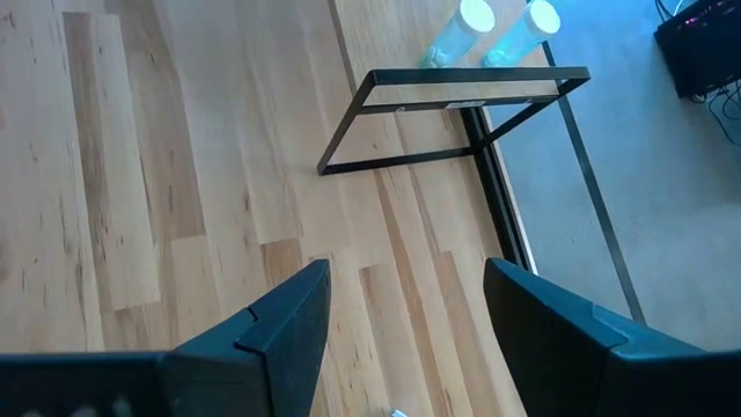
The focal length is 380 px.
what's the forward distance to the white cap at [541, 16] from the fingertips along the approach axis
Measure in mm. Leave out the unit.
195
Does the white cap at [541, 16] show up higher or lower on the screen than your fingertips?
higher
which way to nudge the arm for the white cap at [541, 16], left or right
right
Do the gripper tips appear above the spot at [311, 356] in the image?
yes
